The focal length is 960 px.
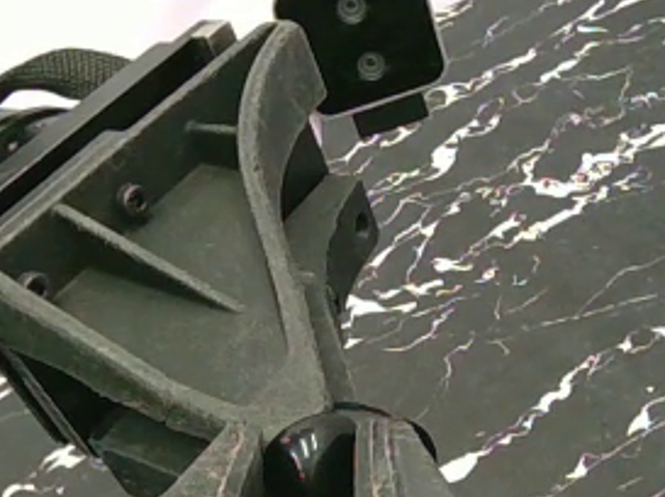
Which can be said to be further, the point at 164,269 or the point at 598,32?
the point at 598,32

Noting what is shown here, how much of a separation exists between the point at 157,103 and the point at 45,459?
0.978 ft

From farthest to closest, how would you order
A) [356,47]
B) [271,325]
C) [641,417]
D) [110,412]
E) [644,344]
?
[644,344] → [641,417] → [356,47] → [110,412] → [271,325]

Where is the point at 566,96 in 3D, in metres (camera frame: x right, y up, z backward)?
(0.145, 0.094, -0.598)

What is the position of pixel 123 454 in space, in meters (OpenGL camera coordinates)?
(-0.044, -0.043, -0.201)

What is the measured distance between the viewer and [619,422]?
38.6cm

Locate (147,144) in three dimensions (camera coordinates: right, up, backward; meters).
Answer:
(-0.040, 0.022, -0.211)

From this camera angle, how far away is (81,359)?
0.178 meters

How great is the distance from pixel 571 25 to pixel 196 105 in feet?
1.653

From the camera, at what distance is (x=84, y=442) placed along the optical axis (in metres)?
0.210

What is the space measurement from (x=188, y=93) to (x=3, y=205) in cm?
4.7

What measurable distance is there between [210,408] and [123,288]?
0.041 m

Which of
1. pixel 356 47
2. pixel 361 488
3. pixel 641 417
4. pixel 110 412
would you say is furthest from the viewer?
pixel 641 417

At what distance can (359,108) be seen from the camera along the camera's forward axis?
281 mm

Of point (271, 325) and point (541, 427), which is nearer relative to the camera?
point (271, 325)

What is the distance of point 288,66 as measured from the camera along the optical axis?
0.775 feet

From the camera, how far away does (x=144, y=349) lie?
17.8 cm

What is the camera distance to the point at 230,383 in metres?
0.167

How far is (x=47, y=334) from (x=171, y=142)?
0.055 meters

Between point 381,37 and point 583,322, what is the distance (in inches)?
8.53

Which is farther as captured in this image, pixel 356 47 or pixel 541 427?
pixel 541 427

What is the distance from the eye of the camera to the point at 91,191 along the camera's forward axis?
20.1 centimetres

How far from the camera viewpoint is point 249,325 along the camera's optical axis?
0.578 feet
